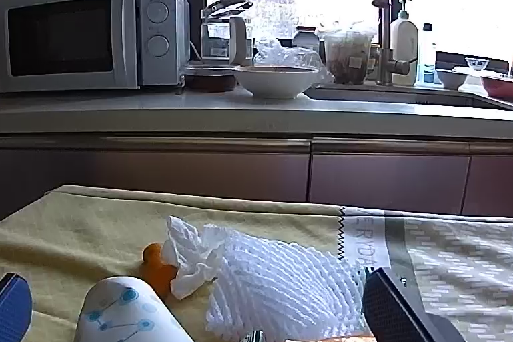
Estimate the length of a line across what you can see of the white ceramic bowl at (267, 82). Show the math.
Real size ≈ 15.5 cm
Edge pixels: (239, 82), (314, 82)
Size in pixels = 314 - 239 = 75 px
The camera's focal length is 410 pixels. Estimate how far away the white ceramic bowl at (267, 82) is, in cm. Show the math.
Depth = focal length * real size / size in pixels = 410 * 15.5 / 75 = 84.7 cm
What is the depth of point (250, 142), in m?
0.704
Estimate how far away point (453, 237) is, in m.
0.376
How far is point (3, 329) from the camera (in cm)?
9.3
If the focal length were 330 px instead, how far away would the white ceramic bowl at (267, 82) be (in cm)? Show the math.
Depth = focal length * real size / size in pixels = 330 * 15.5 / 75 = 68.2 cm
